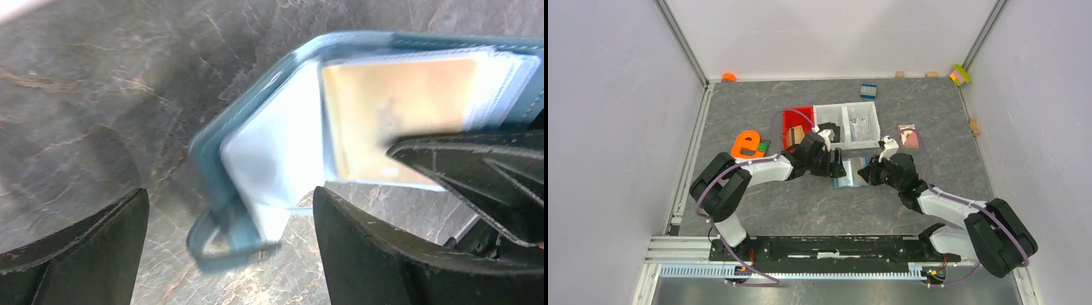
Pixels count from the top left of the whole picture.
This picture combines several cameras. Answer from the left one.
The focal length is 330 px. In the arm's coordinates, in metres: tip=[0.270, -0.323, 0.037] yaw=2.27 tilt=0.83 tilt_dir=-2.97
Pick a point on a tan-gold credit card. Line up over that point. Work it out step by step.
Tan-gold credit card: pixel (394, 113)
Where the gripper would land: (230, 195)
Offset right in the picture ≈ 0.059 m
Offset up in the picture ≈ 0.038 m
Picture right, in the arm's axes = (cos(yaw), sin(yaw)) = (cos(2.27), sin(2.27)) = (-0.644, 0.765)
Picture up, in the arm's axes = (-sin(yaw), cos(yaw)) = (-0.765, -0.644)
Move = offset right * picture right + offset up * picture up = 0.059 * (-0.644, 0.765) + 0.038 * (-0.765, -0.644) = (-0.067, 0.021) m
Goal = tip + move = (0.270, -0.323) + (-0.067, 0.021) = (0.203, -0.302) m
Length of the move = sqrt((-0.067)^2 + 0.021^2) = 0.070 m
Lined up before the move (within 0.02 m)? 0.070 >= 0.02, so no
